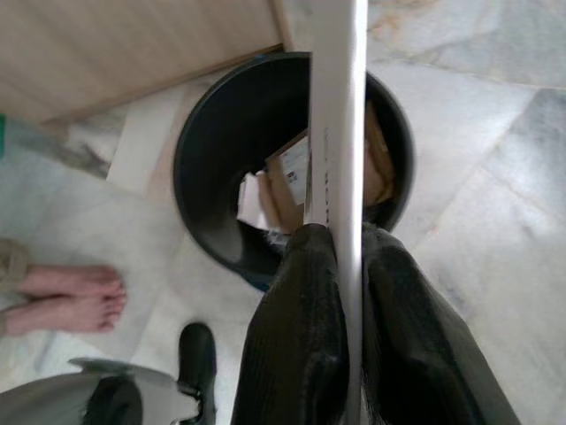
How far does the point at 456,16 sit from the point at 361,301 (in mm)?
834

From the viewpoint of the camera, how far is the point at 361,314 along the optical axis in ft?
0.235

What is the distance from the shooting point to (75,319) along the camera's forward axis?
0.699m

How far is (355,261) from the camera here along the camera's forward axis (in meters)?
0.074

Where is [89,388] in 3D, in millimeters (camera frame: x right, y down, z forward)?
(-164, 151, 303)

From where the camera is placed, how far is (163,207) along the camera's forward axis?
29.69 inches

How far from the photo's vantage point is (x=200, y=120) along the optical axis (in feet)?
1.495

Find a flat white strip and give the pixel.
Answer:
(339, 105)

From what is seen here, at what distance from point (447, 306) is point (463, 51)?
2.594 ft

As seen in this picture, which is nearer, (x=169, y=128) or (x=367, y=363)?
(x=367, y=363)

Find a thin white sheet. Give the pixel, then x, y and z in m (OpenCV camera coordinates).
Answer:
[339,133], at (0.012, -0.017, 0.080)

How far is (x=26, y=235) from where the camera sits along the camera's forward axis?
0.827 meters

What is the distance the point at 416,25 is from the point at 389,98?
423mm

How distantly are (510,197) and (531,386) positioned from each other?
0.315m

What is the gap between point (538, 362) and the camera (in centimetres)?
59.2

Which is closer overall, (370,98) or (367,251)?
(367,251)

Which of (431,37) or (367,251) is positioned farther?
(431,37)

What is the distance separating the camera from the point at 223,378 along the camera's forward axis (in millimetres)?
665

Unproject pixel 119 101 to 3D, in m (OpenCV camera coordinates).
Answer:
(-0.350, -0.232, 0.764)
